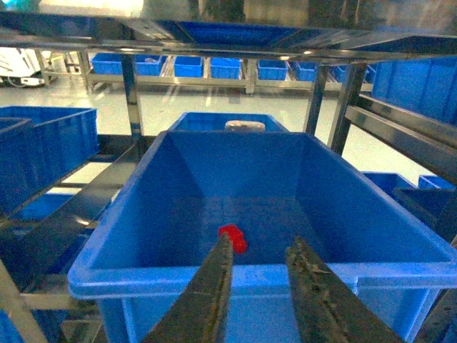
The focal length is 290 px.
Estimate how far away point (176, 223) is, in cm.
60.7
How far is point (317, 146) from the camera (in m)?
0.602
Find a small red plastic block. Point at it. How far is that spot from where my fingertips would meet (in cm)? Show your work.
Where the fingertips would meet: pixel (259, 241), depth ~ 10.1 cm
Small red plastic block: pixel (235, 234), depth ~ 52.6 cm
Ahead = object depth - fingertip depth = 52.6 - 10.1 = 42.5 cm
Right of the fingertips ~ -0.5 cm
Down from the fingertips ~ 8.2 cm
Straight-line distance = sqrt(ahead**2 + right**2 + down**2) = sqrt(42.5**2 + (-0.5)**2 + 8.2**2) = 43.3 cm
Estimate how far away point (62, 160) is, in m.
0.834
